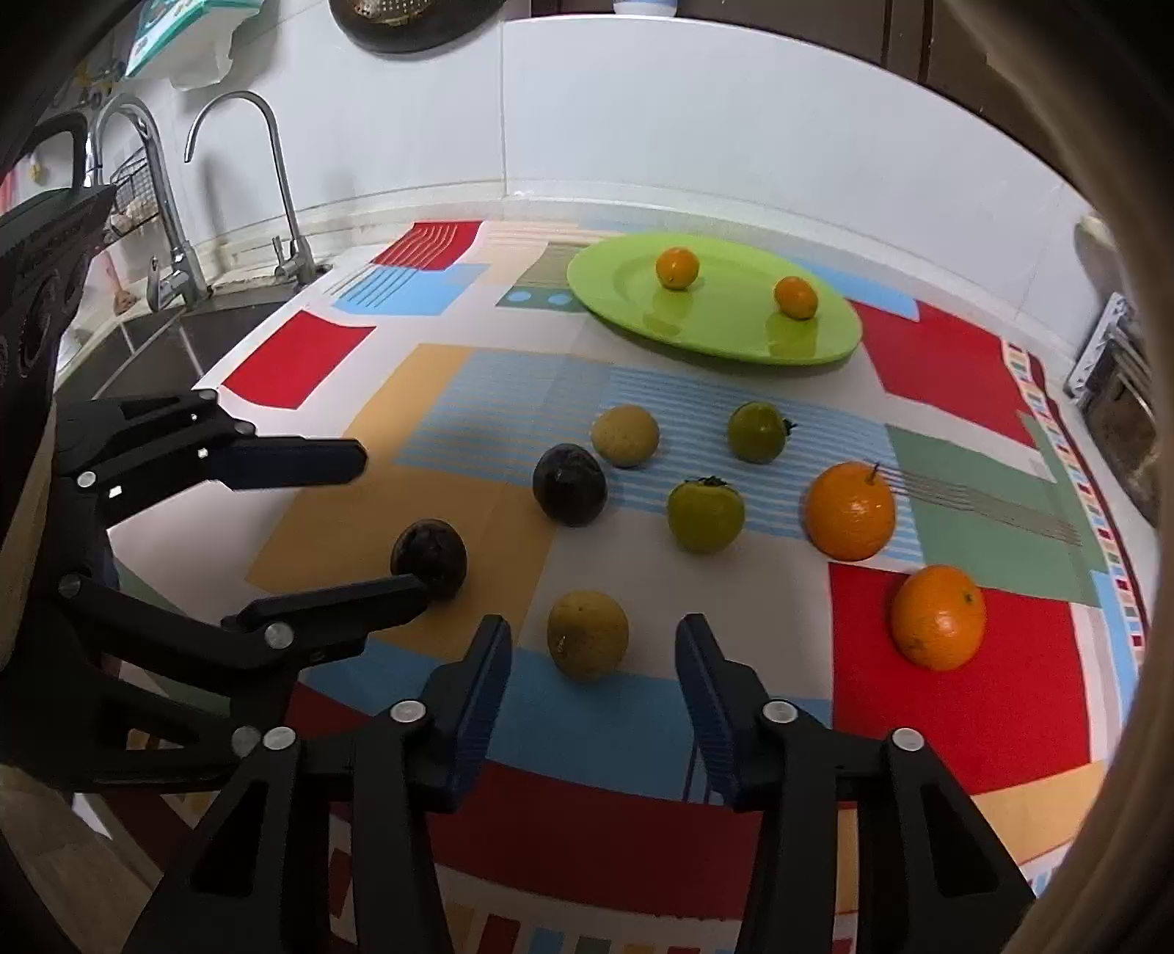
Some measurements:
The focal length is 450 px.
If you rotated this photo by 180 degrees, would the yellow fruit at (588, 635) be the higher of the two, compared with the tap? Yes
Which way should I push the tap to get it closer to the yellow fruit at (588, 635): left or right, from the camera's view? Right
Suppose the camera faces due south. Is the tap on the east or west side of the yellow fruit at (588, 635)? East
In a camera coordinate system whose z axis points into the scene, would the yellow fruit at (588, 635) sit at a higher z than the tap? No
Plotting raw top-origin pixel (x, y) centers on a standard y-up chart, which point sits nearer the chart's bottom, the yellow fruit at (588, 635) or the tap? The tap
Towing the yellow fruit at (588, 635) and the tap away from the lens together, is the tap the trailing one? No
